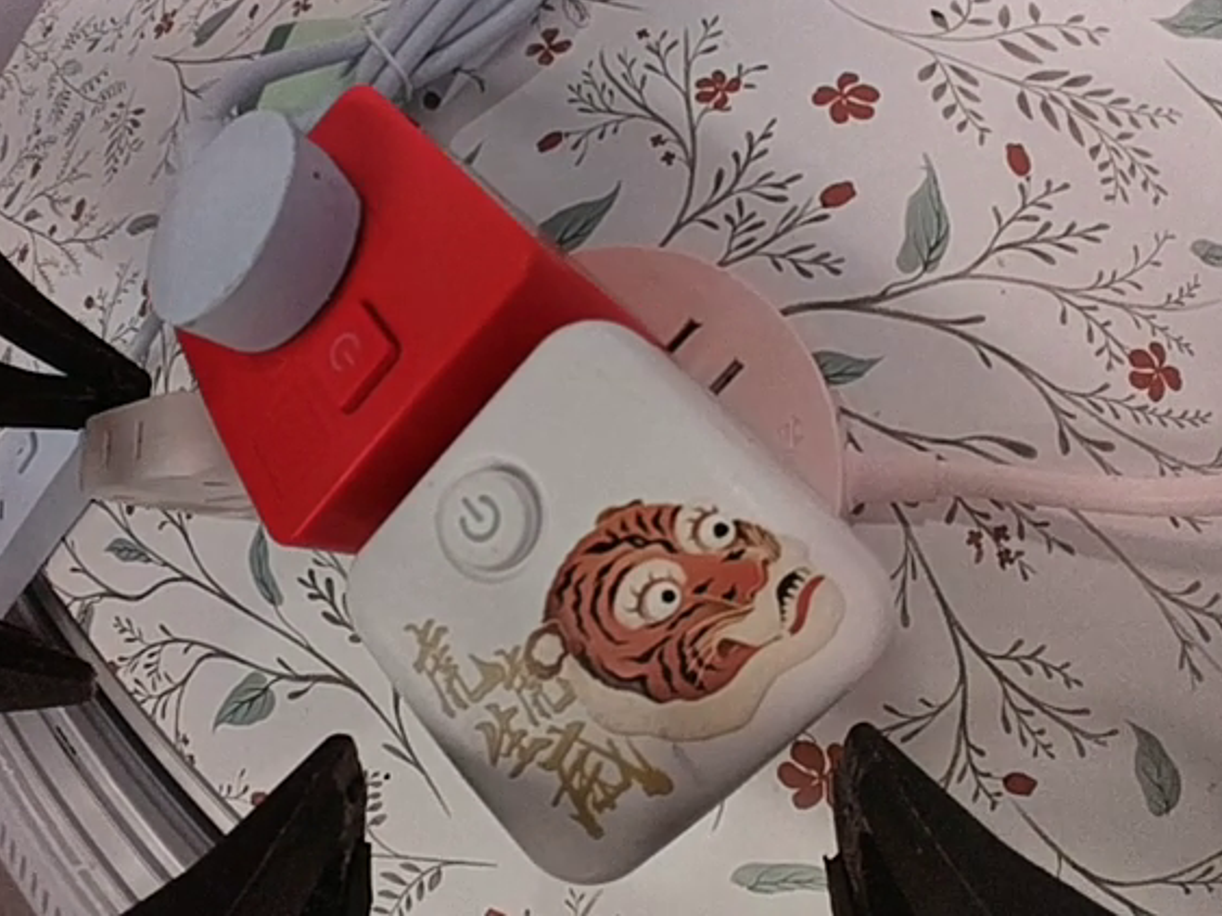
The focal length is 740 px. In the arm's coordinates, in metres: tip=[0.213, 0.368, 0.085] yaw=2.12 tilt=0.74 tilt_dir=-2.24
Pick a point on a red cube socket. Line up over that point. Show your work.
Red cube socket: at (333, 422)
Going straight down, the gripper lands at: (597, 773)
Error right in the image ~ -0.032 m
Error up in the image ~ 0.049 m
Image right, in the arm's axes = (cos(yaw), sin(yaw)) = (cos(2.12), sin(2.12)) = (-0.522, 0.853)
Image up, in the arm's axes = (-sin(yaw), cos(yaw)) = (-0.853, -0.522)
Move = error right * image right + error up * image up = -0.032 * (-0.522, 0.853) + 0.049 * (-0.853, -0.522) = (-0.025, -0.053) m
Goal = tip + move = (0.213, 0.368) + (-0.025, -0.053) = (0.188, 0.315) m
Length of the move = sqrt((-0.025)**2 + (-0.053)**2) = 0.059 m
Lined up before moving (within 0.02 m)? 0.059 >= 0.02, so no
